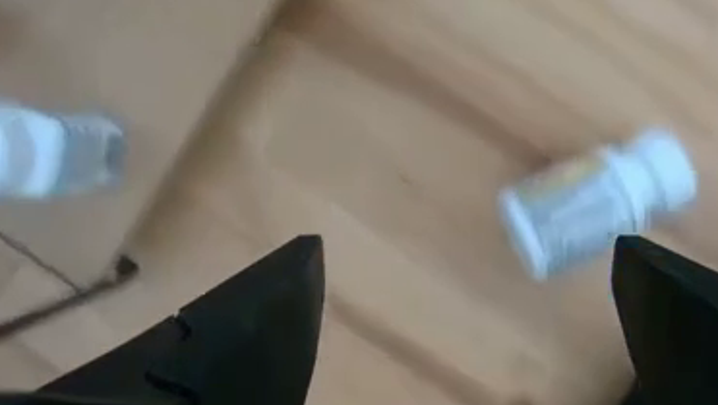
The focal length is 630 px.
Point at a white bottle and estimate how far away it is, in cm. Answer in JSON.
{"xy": [591, 202], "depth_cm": 31.3}
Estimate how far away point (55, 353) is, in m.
0.378
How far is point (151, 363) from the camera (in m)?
0.063
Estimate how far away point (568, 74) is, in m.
0.358
